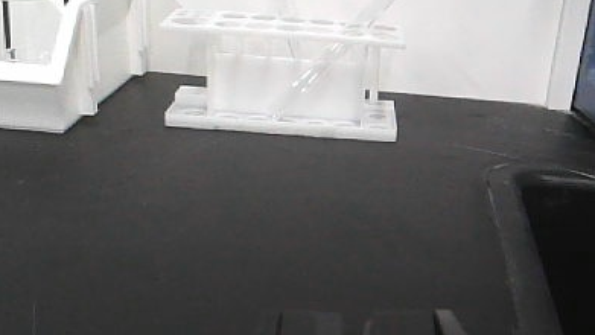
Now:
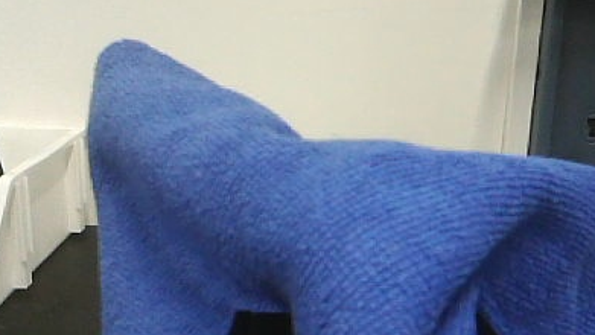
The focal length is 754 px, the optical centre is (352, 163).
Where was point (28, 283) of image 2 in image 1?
[94, 112]
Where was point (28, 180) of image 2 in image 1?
[94, 9]
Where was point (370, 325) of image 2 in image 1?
moved
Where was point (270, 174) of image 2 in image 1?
out of view
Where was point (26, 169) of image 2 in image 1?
out of view
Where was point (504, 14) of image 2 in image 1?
out of view
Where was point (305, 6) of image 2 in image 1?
out of view
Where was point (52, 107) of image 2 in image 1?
out of view
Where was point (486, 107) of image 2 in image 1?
out of view
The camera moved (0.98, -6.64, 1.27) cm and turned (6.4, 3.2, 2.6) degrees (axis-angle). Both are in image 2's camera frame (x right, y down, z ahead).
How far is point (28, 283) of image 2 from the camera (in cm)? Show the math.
Same point in image 1: (94, 112)
Lens distortion: small
Without the rotation = (94, 112) rotated by (-6.4, -3.2, -2.6) degrees = (46, 209)
Disparity in y = 209 - 283 = -74 px
Pixels from centre = 209 - 163 = 46 px
Depth = (focal length · move down - pixels from centre · move ahead) / disparity = (754 · (-6.64) - 46 · 1.27) / (-74) = (-5006.56 - 58.42) / (-74) = -5064.98 / (-74) = 68.4 cm
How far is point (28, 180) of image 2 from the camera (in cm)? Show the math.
Same point in image 1: (94, 9)
Lens distortion: small
Without the rotation = (94, 9) rotated by (-6.4, -3.2, -2.6) degrees = (46, 106)
Disparity in y = 106 - 180 = -74 px
Pixels from centre = 106 - 163 = -57 px
Depth = (focal length · move down - pixels from centre · move ahead) / disparity = (754 · (-6.64) - (-57) · 1.27) / (-74) = (-5006.56 - (-72.39)) / (-74) = -4934.17 / (-74) = 66.7 cm
